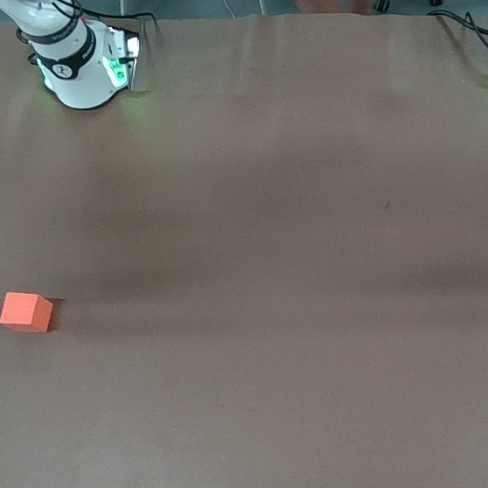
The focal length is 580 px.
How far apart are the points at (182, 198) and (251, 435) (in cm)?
50.9
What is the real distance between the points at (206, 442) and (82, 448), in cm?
22.3
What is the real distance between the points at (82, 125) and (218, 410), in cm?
71.3
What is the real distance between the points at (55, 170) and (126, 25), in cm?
39.7
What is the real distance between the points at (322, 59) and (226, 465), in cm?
90.2
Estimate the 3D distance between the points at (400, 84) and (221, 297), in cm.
62.5
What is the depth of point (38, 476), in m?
1.02
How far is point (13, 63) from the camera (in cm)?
134.1
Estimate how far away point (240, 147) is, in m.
1.25
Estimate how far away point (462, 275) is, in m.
1.14
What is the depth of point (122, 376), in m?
1.08
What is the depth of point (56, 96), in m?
1.28
